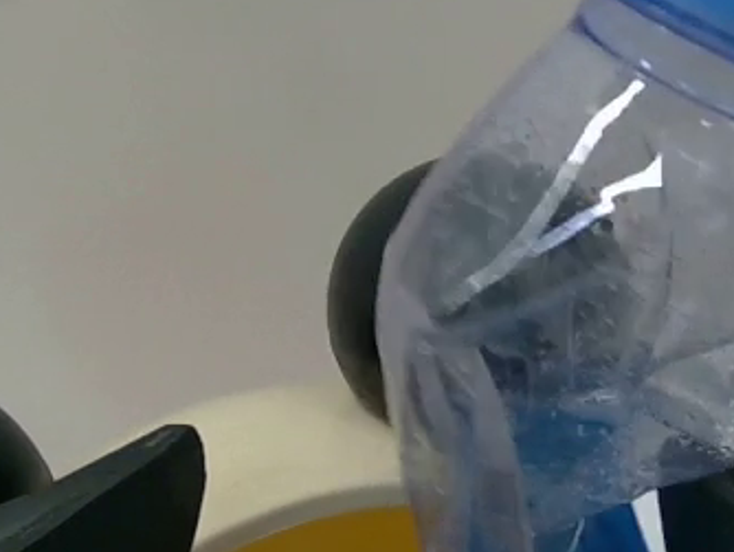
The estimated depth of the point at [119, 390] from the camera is 0.50 metres.
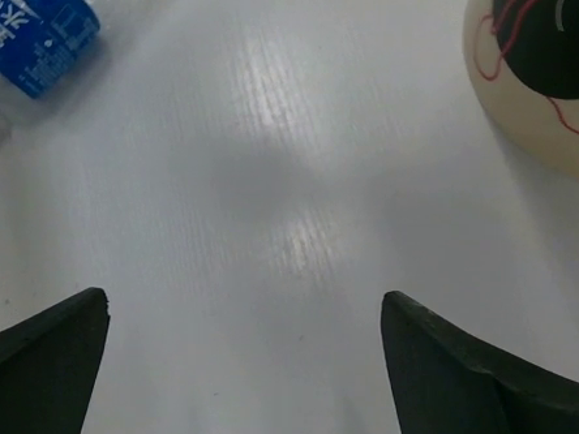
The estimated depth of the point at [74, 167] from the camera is 0.34 metres.
